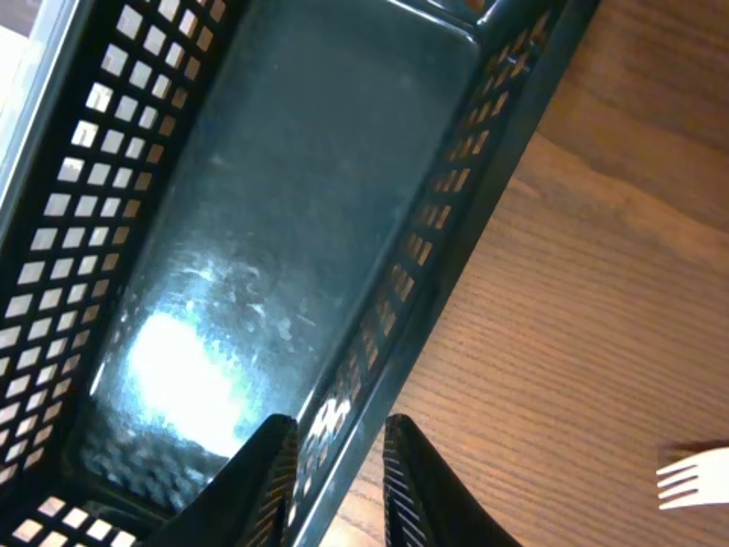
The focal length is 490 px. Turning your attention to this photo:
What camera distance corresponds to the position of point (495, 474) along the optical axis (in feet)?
0.768

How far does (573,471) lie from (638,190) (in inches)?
5.14

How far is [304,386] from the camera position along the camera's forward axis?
23.0 centimetres

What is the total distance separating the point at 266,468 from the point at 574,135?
0.197 metres

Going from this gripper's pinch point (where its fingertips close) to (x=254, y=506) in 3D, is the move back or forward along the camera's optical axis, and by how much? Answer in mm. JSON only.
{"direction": "back", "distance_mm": 30}

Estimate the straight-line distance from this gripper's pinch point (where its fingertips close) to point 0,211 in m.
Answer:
0.122

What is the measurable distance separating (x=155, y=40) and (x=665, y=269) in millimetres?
228

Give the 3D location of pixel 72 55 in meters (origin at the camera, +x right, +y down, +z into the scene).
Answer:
(-0.084, -0.062, 0.135)

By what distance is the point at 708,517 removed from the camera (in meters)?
0.235

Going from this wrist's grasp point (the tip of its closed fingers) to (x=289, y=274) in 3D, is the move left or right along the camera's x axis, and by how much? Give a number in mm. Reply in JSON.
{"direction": "left", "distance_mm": 29}

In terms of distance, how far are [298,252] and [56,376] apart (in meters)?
0.115

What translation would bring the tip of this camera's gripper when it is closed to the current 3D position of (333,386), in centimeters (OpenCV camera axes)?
(-0.8, 1.5, 12.3)

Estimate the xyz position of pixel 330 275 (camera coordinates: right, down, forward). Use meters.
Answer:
(-0.016, 0.001, 0.223)

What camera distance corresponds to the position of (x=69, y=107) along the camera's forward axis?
0.142 m

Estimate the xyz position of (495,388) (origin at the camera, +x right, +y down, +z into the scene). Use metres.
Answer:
(0.060, 0.053, 0.229)

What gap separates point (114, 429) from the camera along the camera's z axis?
23.1 centimetres

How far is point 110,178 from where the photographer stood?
0.179 metres

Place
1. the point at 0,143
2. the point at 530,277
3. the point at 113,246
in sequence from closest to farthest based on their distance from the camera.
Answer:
1. the point at 0,143
2. the point at 113,246
3. the point at 530,277

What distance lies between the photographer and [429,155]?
0.711 feet

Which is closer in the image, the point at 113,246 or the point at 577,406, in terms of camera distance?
the point at 113,246

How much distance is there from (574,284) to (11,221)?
0.709ft

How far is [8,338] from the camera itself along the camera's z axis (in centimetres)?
16.0

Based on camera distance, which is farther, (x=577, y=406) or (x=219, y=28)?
(x=577, y=406)

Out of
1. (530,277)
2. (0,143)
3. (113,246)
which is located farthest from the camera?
(530,277)

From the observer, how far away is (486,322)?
8.89 inches

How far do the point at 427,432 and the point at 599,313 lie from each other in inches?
3.70

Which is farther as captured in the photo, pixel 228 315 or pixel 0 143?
pixel 228 315
